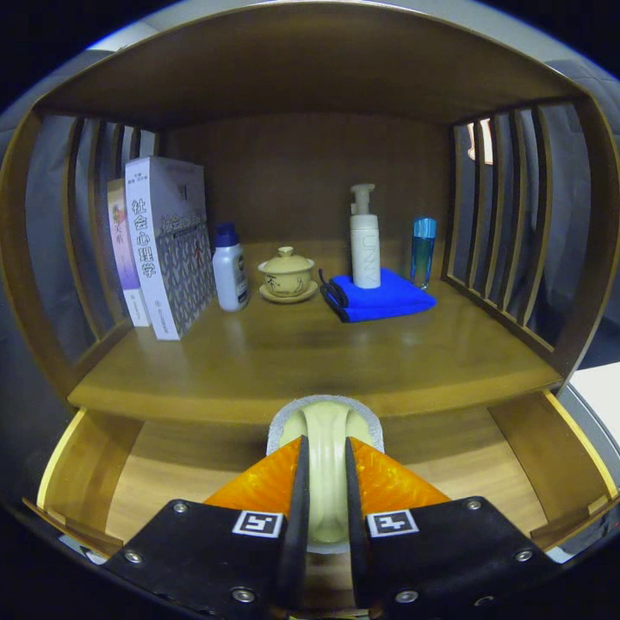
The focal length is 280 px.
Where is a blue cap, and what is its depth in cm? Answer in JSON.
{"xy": [423, 225], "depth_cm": 37.1}
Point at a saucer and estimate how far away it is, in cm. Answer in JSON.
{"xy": [304, 295], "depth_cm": 40.0}
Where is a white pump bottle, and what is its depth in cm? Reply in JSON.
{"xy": [362, 222], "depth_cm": 38.3}
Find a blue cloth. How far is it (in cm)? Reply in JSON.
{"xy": [396, 300], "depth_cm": 36.8}
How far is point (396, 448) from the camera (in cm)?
28.8
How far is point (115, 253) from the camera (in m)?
0.286
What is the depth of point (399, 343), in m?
0.304
